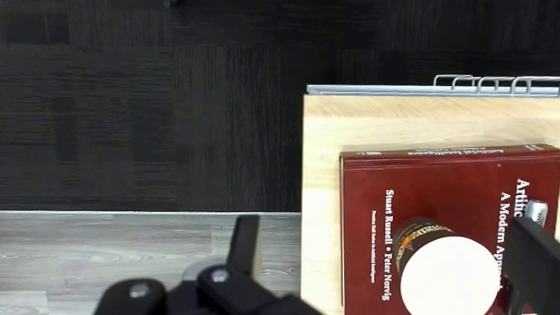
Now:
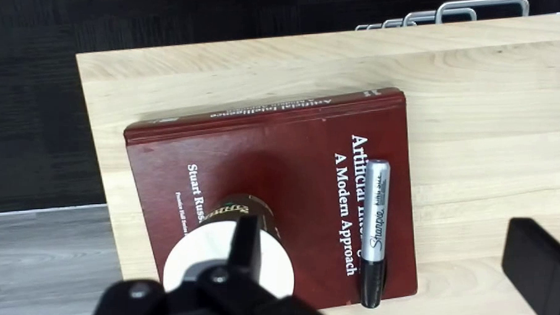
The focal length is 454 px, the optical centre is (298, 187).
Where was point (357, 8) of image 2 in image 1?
[430, 57]
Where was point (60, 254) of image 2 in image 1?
[128, 254]
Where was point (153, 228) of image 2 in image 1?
[348, 240]
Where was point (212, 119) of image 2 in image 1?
[410, 156]
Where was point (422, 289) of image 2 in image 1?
hidden
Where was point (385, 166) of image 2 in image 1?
[545, 206]
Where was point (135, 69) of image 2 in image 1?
[346, 111]
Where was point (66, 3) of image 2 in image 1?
[171, 29]
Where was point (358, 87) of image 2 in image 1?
[517, 141]
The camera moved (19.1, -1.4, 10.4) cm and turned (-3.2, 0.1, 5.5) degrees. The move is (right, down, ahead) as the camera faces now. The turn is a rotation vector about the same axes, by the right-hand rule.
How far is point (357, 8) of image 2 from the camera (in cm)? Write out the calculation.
Same point in image 1: (430, 57)
Lens distortion: small
With the camera's turn undone = (430, 57) rotated by (3.2, -0.1, -5.5) degrees = (417, 17)
Shift in x = 417 - 357 = 60 px
Pixels from centre = 417 - 298 = 119 px
Depth = (focal length · move right - pixels from centre · move ahead) / shift = (454 · 19.1 - 119 · 10.4) / 60 = (8671.4 - 1237.6) / 60 = 7433.8 / 60 = 123.9 cm
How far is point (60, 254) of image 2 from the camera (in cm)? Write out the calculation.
Same point in image 1: (128, 254)
Lens distortion: small
With the camera's turn undone = (128, 254) rotated by (3.2, -0.1, -5.5) degrees = (134, 244)
Shift in x = 134 - 60 = 74 px
Pixels from centre = 134 - 298 = -164 px
Depth = (focal length · move right - pixels from centre · move ahead) / shift = (454 · 19.1 - (-164) · 10.4) / 74 = (8671.4 - (-1705.6)) / 74 = 10377 / 74 = 140.2 cm
